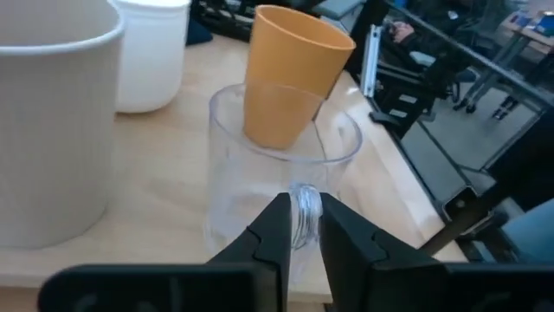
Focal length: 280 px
<question>At a constant speed, which of the beige cup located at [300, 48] or the handle would the camera reach later if heading straight for it?
A) the handle
B) the beige cup</question>
<answer>B</answer>
<question>Does the handle fall short of being as close to the camera as the beige cup?
A) no
B) yes</question>
<answer>A</answer>
